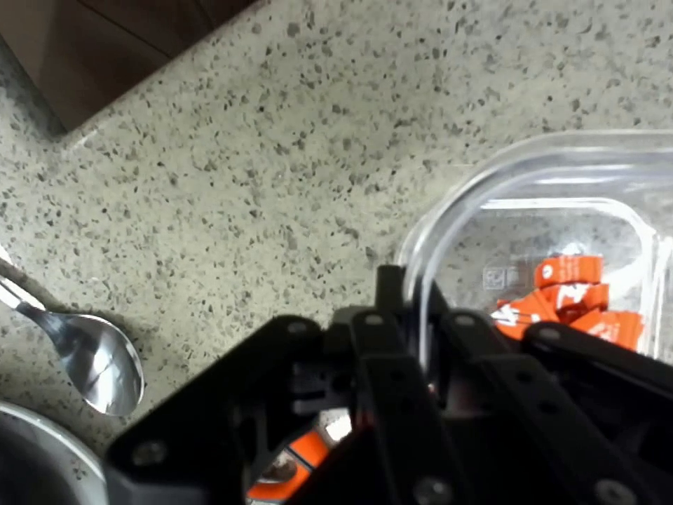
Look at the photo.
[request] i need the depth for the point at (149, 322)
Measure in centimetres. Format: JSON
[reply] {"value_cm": 25.1}
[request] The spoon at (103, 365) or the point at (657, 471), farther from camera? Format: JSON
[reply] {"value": "spoon at (103, 365)"}
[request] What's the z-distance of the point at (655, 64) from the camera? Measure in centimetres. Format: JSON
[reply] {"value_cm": 23.3}
